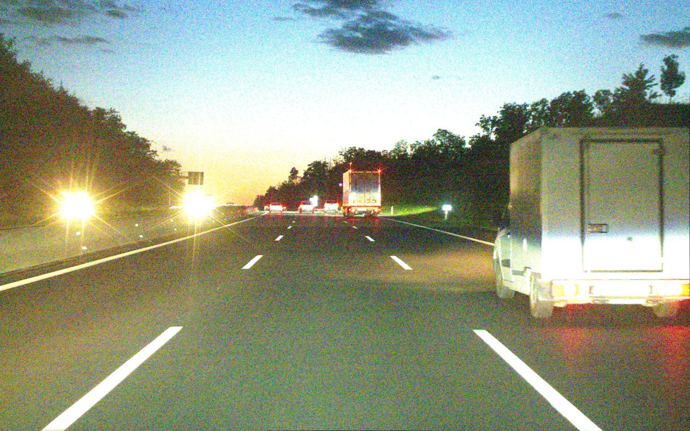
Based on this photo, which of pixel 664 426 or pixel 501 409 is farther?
pixel 501 409

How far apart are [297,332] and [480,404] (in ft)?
17.0

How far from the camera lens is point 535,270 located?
51.5 ft

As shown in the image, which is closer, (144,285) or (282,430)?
(282,430)

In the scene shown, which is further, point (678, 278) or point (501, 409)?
point (678, 278)

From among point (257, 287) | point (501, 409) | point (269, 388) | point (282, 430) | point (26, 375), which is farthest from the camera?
point (257, 287)

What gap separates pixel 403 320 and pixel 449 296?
12.8ft

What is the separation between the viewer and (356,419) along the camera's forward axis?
8373mm

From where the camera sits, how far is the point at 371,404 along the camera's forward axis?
893 cm

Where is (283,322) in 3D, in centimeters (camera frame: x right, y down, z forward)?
(-71, 132, 1463)

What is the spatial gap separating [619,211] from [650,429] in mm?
5416

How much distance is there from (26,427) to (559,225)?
7.54 metres

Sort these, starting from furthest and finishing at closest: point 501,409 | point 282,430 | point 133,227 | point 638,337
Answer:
1. point 133,227
2. point 638,337
3. point 501,409
4. point 282,430

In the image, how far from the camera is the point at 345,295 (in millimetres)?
19082

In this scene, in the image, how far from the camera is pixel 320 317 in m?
15.2

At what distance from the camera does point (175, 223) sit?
51358mm

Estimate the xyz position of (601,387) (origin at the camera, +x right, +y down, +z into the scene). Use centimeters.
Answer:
(209, 142, 996)

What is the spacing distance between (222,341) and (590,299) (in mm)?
4014

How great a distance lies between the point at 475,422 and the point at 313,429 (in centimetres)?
110

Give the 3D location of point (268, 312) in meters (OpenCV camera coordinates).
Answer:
(-0.97, 1.32, 16.08)

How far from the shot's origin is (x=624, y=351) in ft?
40.0

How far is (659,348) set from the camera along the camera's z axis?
12.6 metres

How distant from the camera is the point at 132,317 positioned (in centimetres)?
1557
